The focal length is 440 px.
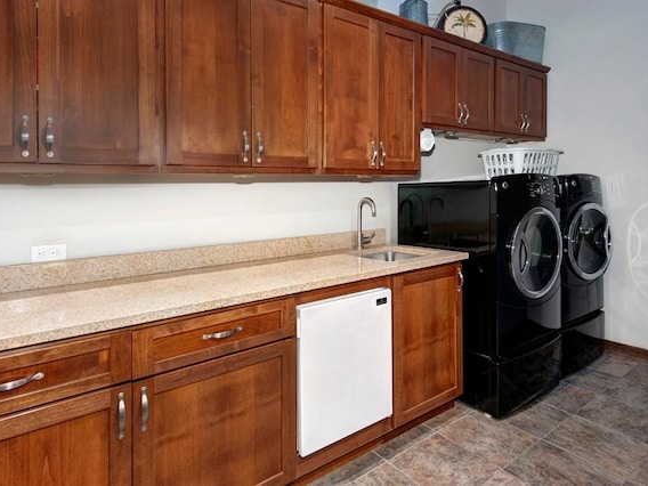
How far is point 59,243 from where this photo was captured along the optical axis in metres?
1.87

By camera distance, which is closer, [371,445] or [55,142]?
[55,142]

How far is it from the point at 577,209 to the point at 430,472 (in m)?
2.07

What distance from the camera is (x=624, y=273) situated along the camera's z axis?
3310mm

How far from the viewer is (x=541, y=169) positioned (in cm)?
317

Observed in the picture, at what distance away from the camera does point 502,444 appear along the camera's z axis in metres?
2.20

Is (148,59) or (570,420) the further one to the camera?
(570,420)

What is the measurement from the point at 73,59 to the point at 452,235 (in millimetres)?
2057

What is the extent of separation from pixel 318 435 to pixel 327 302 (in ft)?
1.87

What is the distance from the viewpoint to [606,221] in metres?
3.21

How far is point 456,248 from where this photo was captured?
2609 mm

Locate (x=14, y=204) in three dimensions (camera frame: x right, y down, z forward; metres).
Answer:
(-1.22, -0.15, 1.77)

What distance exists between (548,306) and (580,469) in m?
0.99

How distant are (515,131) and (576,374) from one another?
185 centimetres

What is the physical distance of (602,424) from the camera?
234 cm

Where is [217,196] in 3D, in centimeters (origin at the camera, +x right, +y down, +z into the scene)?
(-55, -24, 229)

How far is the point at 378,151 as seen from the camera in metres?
2.45

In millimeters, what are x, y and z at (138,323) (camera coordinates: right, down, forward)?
(-586, 255, 1402)

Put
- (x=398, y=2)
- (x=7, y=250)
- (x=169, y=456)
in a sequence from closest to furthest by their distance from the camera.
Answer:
1. (x=169, y=456)
2. (x=7, y=250)
3. (x=398, y=2)

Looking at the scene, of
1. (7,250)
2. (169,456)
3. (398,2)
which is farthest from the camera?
(398,2)

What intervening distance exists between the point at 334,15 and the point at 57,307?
184 centimetres

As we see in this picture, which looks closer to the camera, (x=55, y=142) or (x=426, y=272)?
(x=55, y=142)

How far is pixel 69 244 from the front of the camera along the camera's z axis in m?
1.89
